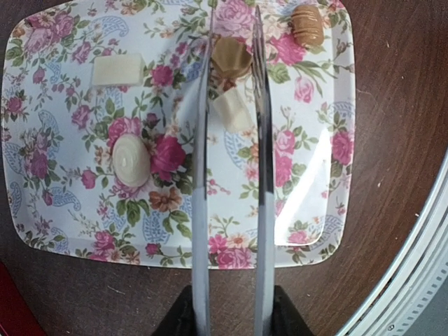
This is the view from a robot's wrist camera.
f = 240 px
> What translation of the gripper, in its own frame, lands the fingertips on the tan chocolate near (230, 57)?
It's 0.2 centimetres to the left, 9.8 centimetres up and 8.9 centimetres forward.
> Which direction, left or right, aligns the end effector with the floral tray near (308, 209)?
My answer: right.
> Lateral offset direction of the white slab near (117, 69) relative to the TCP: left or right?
Left, that's it.
